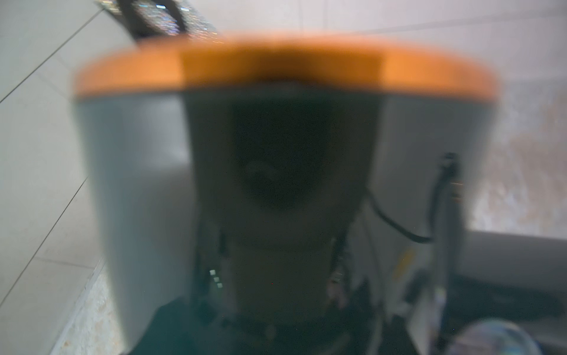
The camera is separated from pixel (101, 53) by 320 mm.
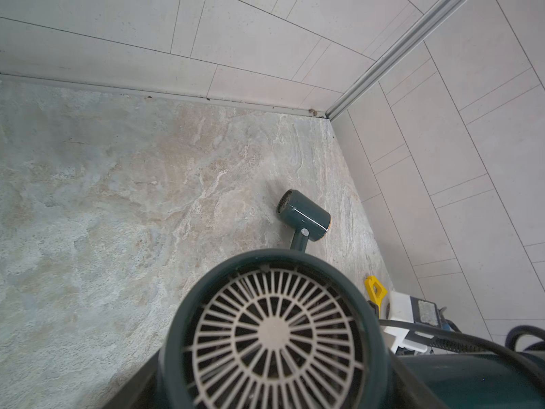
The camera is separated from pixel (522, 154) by 504 mm.
